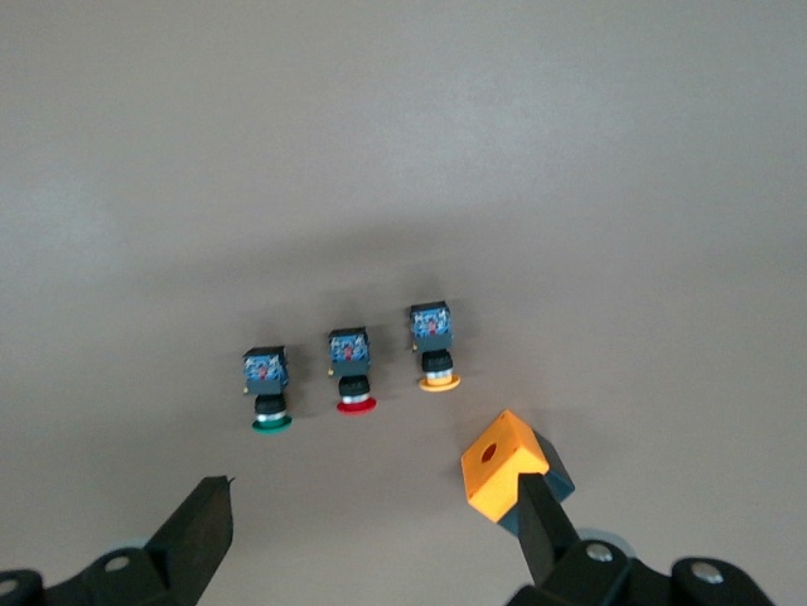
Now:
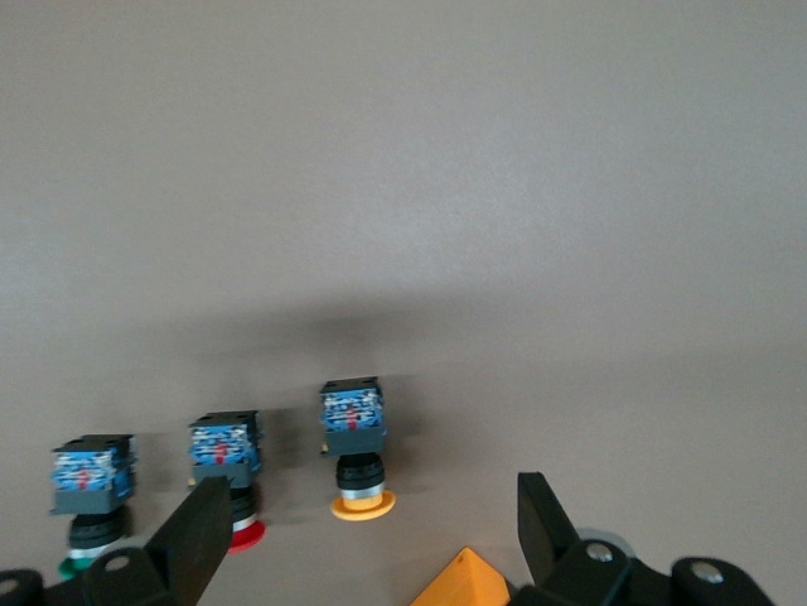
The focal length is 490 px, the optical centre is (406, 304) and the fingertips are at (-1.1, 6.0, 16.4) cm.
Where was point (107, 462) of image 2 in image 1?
[277, 362]
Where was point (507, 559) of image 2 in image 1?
[533, 417]
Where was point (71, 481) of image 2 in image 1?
[255, 374]
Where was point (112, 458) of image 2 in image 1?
[279, 360]
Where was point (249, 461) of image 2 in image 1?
[366, 357]
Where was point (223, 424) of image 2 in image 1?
[349, 335]
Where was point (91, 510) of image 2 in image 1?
[268, 392]
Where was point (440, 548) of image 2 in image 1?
[489, 410]
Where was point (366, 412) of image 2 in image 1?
[441, 323]
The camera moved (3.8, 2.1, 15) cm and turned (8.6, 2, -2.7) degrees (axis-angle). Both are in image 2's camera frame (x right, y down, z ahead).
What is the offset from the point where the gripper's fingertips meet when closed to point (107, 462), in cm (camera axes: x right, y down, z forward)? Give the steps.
In image 1: (277, 362)
Lens distortion: small
Corrected for the turn = (277, 362) rotated by (-8.6, -2, 2.7) degrees = (250, 433)
Parallax in x = 250 - 107 = 143 px
Pixels from centre = 250 - 406 = -156 px
Depth = (focal length * move right - pixels from centre * move ahead) / parallax = (490 * 3.8 - (-156) * 15) / 143 = (1862 - (-2340)) / 143 = 4202 / 143 = 29.4 cm
Right of the camera: about -18.2 cm
Down from the camera: about 9.6 cm
From the fingertips = (right, down, depth) - fingertips = (-18.2, 9.6, 29.4) - (-1.1, 6.0, 16.4) = (-17.1, 3.6, 13.0) cm
Would closing now pinch that exact spot? no
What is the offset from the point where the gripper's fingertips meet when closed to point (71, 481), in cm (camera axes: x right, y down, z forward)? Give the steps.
In image 1: (255, 374)
Lens distortion: small
Corrected for the turn = (255, 374) rotated by (-8.6, -2, 2.7) degrees = (226, 445)
Parallax in x = 226 - 71 = 155 px
Pixels from centre = 226 - 406 = -180 px
Depth = (focal length * move right - pixels from centre * move ahead) / parallax = (490 * 3.8 - (-180) * 15) / 155 = (1862 - (-2700)) / 155 = 4562 / 155 = 29.4 cm
Right of the camera: about -20.4 cm
Down from the camera: about 10.7 cm
From the fingertips = (right, down, depth) - fingertips = (-20.4, 10.7, 29.4) - (-1.1, 6.0, 16.4) = (-19.3, 4.7, 13.0) cm
Would closing now pinch that exact spot? no
